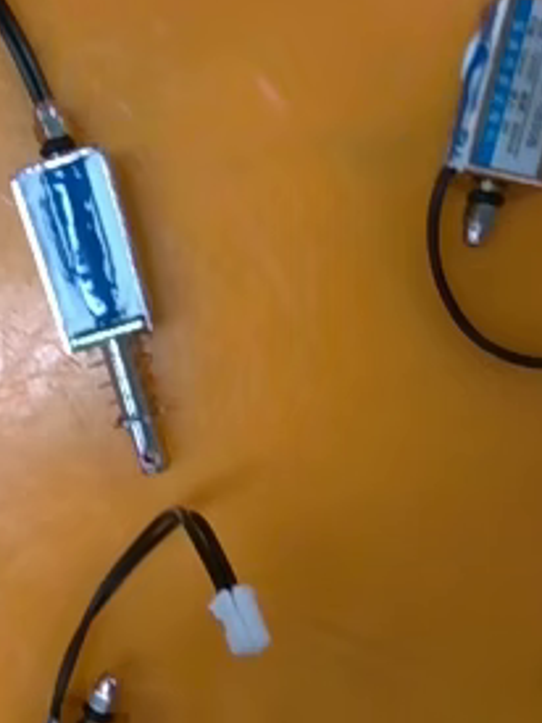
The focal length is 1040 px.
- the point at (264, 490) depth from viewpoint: 18 cm.
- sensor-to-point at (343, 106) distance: 18 cm.
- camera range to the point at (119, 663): 18 cm.
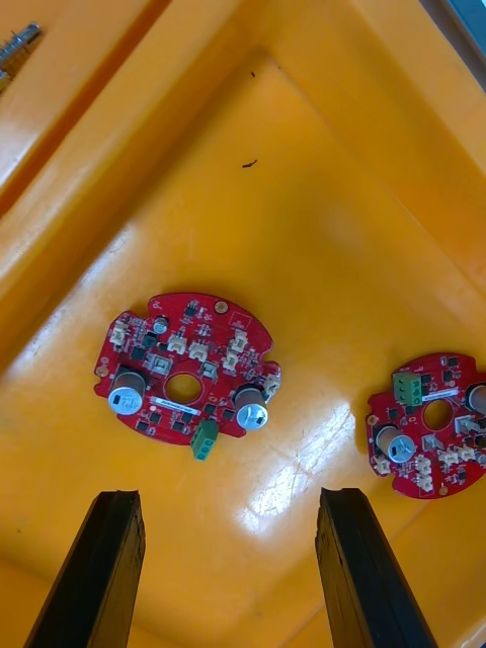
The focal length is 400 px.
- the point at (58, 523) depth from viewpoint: 23 cm.
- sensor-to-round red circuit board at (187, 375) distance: 21 cm.
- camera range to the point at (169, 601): 25 cm.
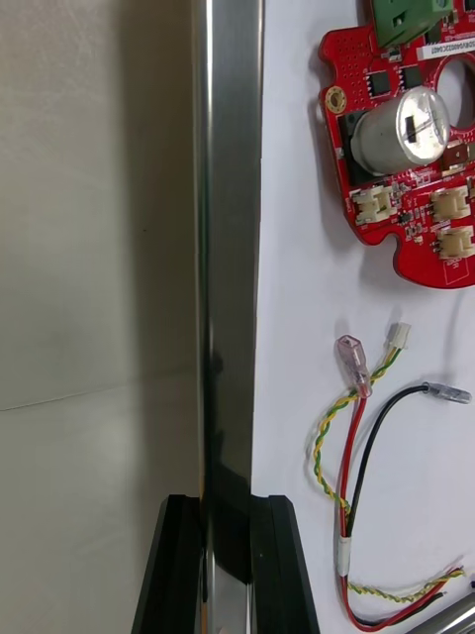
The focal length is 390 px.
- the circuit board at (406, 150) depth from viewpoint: 12 cm.
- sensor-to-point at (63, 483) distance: 12 cm.
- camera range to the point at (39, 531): 13 cm.
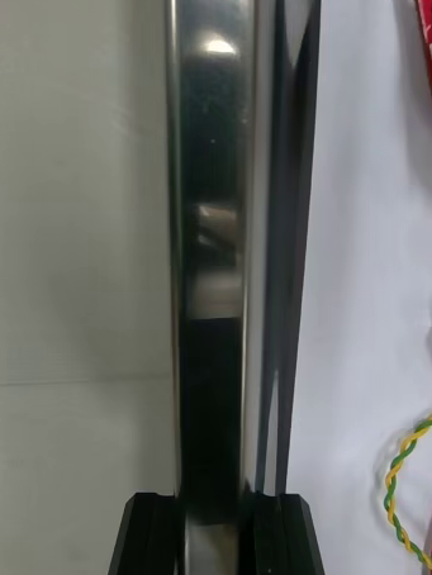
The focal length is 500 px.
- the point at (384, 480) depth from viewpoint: 13 cm.
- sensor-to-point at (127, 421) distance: 12 cm.
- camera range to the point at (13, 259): 10 cm.
